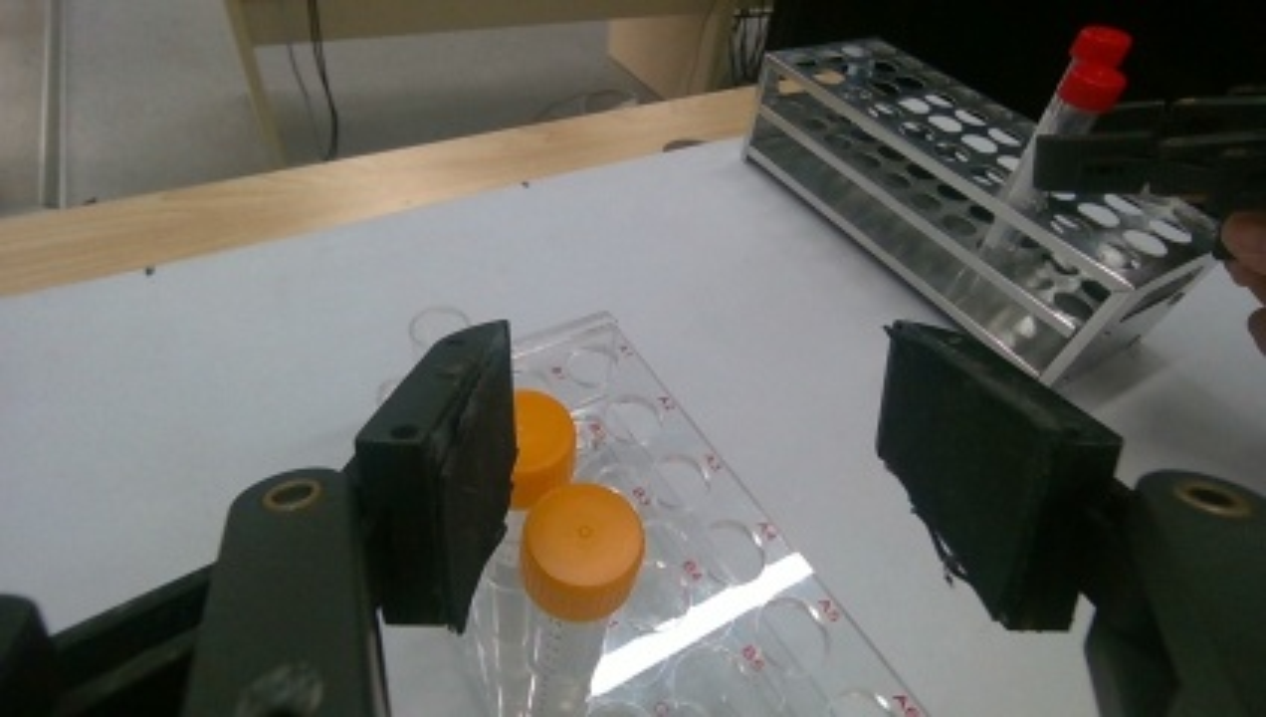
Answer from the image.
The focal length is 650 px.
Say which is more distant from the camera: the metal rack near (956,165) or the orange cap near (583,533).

The metal rack is the more distant one.

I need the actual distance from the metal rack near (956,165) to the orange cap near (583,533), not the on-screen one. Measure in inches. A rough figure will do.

Roughly 12 inches in a straight line.

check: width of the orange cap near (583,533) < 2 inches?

Yes.

